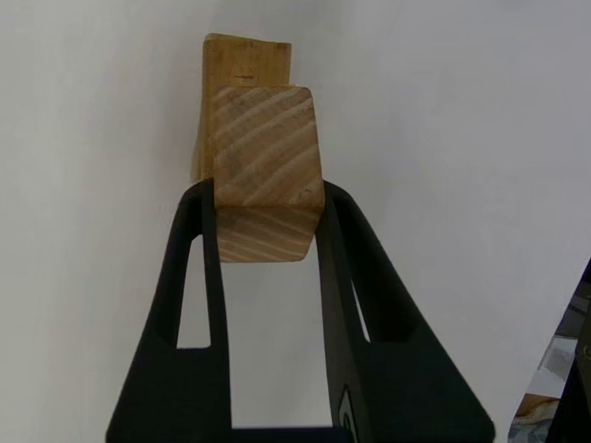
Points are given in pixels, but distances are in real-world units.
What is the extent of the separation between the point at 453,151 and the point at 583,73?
6.9 centimetres

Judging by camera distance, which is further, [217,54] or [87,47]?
[87,47]

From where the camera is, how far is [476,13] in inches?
8.65

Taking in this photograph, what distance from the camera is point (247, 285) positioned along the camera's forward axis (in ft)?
0.772

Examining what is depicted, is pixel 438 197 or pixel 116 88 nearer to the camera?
pixel 116 88

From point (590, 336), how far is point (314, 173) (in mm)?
315

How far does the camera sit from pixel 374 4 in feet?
0.684

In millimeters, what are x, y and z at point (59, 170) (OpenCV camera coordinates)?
(-102, -22, 199)

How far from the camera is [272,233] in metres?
0.127

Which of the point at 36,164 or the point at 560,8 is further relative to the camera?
the point at 560,8

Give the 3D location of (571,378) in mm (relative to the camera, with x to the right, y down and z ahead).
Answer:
(192, 110, 367)

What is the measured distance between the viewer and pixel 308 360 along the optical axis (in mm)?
256

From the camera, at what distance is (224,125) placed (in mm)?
123

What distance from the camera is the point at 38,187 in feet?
0.652

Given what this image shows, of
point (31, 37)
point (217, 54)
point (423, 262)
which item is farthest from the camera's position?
point (423, 262)

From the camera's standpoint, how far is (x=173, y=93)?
0.657ft

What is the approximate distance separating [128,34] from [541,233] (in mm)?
220

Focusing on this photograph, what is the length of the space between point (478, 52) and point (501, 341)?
153mm

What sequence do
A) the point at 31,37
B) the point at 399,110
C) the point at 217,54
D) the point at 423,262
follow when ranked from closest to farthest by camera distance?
1. the point at 217,54
2. the point at 31,37
3. the point at 399,110
4. the point at 423,262

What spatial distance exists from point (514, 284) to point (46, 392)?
247mm

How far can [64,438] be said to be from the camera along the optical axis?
240 mm

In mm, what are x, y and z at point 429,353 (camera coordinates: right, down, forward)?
(22, 22, 83)

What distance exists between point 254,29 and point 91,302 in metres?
0.144
